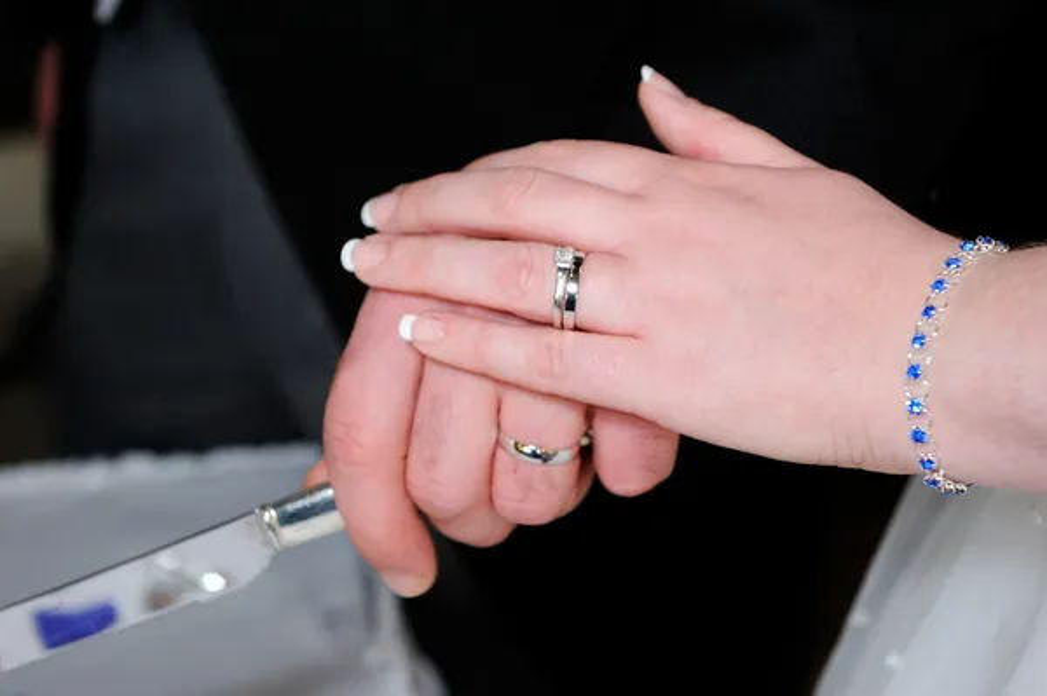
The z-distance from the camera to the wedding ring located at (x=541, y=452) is 17.6 inches.
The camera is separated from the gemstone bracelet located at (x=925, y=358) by 15.8 inches.
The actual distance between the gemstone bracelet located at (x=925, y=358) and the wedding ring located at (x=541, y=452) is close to 4.2 inches.
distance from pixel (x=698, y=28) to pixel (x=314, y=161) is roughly 6.5 inches
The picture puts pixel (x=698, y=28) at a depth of 20.0 inches.
